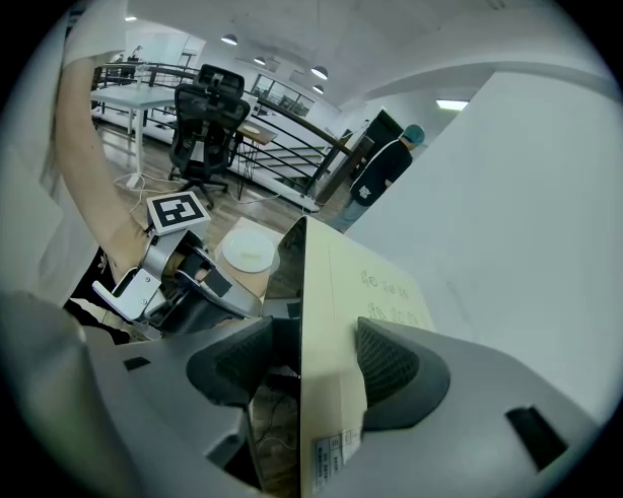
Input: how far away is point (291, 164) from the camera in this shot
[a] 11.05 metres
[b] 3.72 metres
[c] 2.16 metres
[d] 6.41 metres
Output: c
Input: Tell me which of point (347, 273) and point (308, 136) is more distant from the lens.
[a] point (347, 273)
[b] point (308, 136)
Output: b
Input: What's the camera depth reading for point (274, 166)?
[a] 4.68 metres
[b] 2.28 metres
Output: b
